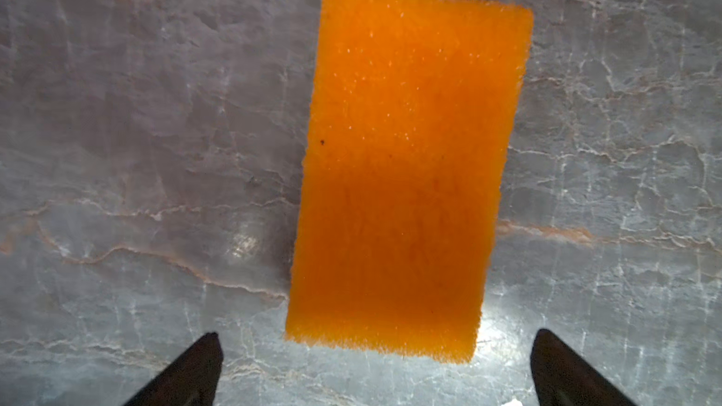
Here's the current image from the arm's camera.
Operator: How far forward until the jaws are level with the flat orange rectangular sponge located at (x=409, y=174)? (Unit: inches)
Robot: 1.2 inches
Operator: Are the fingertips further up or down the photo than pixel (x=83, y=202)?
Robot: down
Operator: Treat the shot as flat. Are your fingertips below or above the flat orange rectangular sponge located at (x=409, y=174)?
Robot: below
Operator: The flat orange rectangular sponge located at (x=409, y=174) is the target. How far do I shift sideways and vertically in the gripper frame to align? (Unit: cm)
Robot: right by 1.2 centimetres / up by 4.0 centimetres
